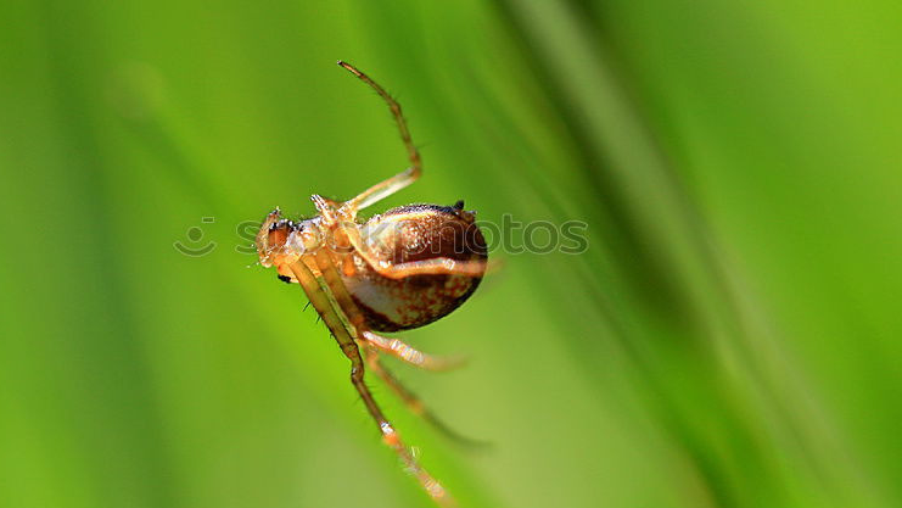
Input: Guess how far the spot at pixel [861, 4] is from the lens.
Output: 4.4 centimetres
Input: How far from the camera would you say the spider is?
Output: 4.9 centimetres
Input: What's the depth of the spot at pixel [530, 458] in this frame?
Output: 5.3 centimetres
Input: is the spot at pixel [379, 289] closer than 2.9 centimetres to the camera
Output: no
